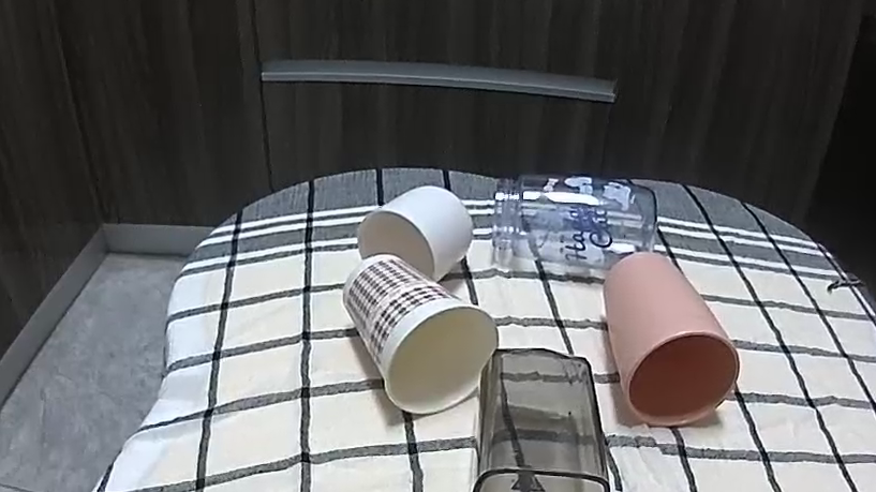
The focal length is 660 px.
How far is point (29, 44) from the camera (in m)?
0.950
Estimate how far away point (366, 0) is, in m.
0.956
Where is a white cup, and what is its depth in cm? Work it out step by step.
Location: (429, 343)
Edges: (383, 378), (440, 288)
Size in the image = sqrt((440 - 383)^2 + (378 - 288)^2) = 107 px
Real size ≈ 6.2 cm
Distance = focal length * real size / size in the image = 660 * 6.2 / 107 = 38.2 cm
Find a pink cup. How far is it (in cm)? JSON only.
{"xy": [679, 362], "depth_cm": 39.0}
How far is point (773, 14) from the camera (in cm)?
84.7
